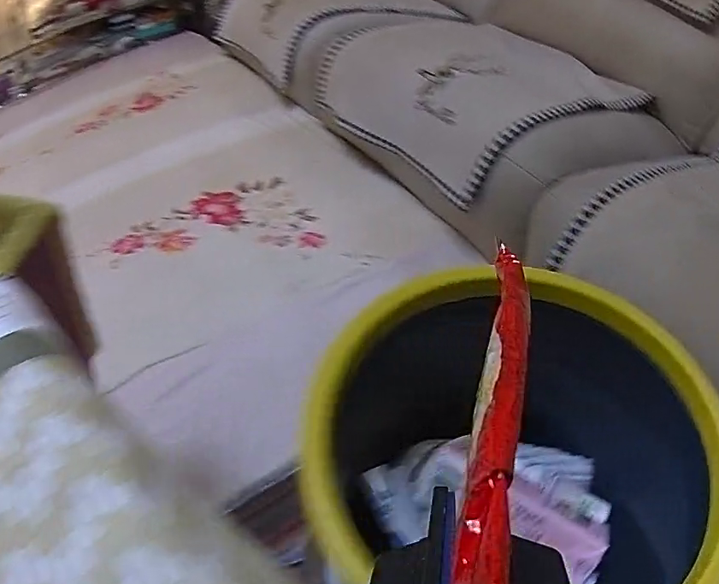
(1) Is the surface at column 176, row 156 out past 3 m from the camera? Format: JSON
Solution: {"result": false}
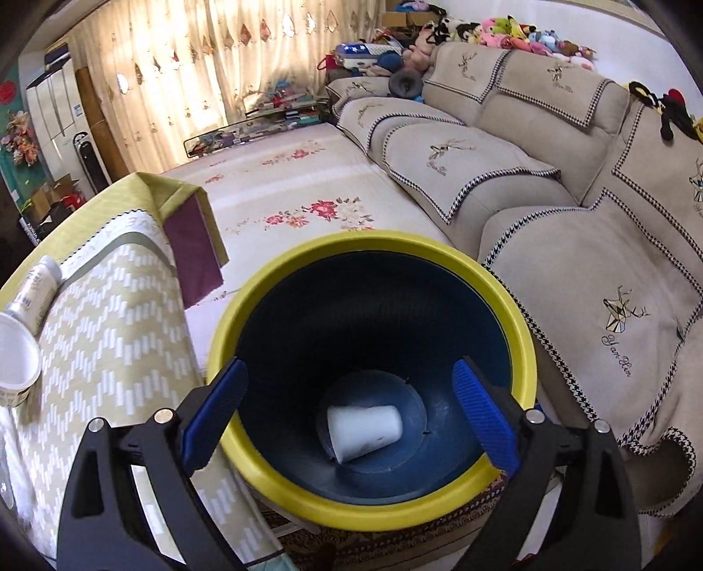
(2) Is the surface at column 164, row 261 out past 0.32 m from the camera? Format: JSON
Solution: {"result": false}
